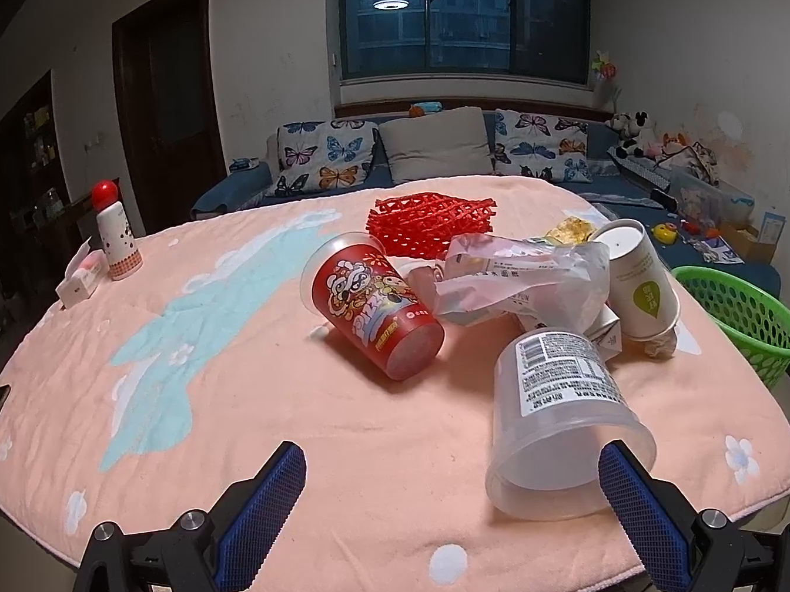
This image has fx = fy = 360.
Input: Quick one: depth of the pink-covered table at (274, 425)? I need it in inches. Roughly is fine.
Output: 10in
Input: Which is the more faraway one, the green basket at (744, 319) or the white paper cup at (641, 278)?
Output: the green basket
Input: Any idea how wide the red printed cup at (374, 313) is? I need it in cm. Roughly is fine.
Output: 6cm
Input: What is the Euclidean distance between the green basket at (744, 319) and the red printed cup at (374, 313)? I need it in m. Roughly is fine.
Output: 0.65m
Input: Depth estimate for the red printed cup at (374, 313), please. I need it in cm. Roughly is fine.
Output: 26cm
